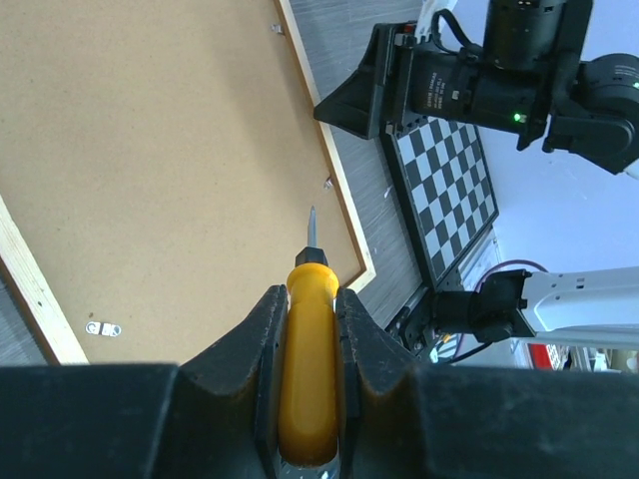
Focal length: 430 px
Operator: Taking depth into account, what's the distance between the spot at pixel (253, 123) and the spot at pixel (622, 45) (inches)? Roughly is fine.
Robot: ~23 in
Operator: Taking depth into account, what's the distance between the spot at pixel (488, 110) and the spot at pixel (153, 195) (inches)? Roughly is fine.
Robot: ~11 in
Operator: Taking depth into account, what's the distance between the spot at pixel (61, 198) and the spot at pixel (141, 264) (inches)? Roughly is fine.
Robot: ~3 in
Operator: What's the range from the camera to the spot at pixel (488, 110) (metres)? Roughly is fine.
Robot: ~0.36 m
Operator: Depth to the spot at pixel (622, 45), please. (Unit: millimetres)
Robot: ~632 mm
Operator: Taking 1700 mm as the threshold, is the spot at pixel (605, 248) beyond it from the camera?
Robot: no
